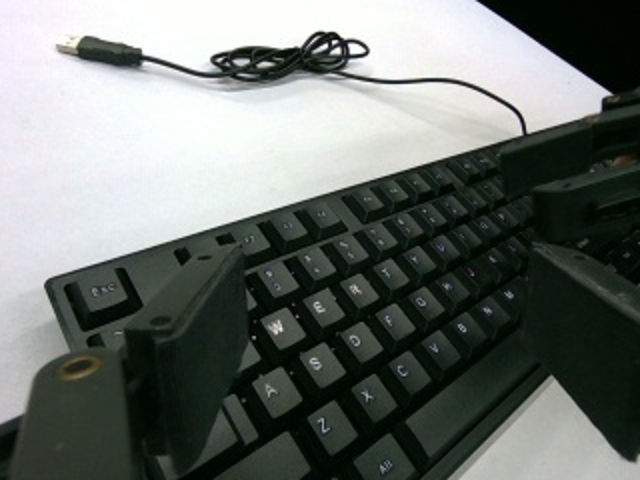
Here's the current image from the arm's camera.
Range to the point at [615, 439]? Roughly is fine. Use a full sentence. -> Relative to the camera, the point at [615, 439] sits at a depth of 68 millimetres.
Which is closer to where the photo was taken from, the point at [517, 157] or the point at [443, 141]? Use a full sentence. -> Checking the point at [517, 157] against the point at [443, 141], the one with less depth is the point at [517, 157].
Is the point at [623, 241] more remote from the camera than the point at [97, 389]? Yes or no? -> yes
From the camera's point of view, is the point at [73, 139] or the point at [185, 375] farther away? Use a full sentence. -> Between the point at [185, 375] and the point at [73, 139], the more distant from the lens is the point at [73, 139].
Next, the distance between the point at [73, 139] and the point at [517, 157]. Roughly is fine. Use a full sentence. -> Taking depth into account, the point at [73, 139] and the point at [517, 157] are 216 millimetres apart.
